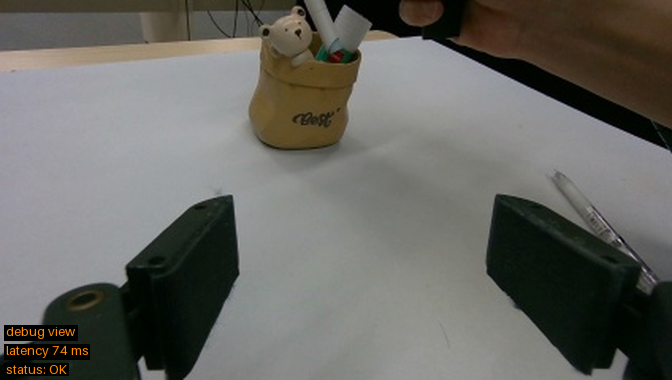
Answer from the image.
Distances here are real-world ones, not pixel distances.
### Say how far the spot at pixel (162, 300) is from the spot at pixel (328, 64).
21.2 centimeters

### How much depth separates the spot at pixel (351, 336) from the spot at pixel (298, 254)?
3.3 centimeters

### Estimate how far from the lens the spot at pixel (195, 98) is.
32.1 centimeters

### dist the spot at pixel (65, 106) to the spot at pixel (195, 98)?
10.0 centimeters

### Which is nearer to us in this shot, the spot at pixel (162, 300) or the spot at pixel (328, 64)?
the spot at pixel (162, 300)

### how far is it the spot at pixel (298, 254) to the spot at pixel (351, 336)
5.7 centimeters

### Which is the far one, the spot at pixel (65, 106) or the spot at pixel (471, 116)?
the spot at pixel (471, 116)

